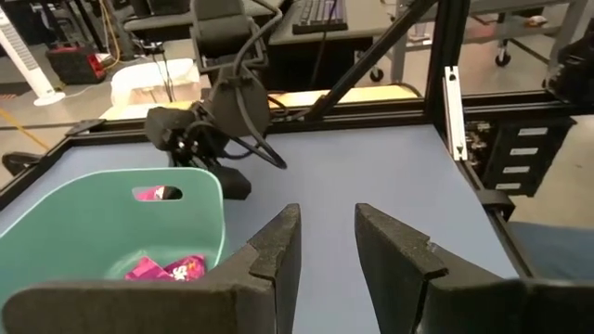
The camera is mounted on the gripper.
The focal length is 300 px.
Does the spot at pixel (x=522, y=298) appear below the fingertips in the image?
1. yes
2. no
1. yes
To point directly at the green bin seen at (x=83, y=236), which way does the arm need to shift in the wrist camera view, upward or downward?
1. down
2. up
1. down
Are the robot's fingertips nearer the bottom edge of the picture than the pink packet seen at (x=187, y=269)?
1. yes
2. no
2. no
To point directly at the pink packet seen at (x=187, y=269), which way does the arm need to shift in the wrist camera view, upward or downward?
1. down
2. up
1. down
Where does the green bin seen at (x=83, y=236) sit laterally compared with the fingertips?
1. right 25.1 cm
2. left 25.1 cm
2. left 25.1 cm
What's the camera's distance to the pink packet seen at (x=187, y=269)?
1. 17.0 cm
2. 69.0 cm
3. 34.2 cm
3. 34.2 cm
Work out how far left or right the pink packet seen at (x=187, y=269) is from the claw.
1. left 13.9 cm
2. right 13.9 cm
1. left 13.9 cm
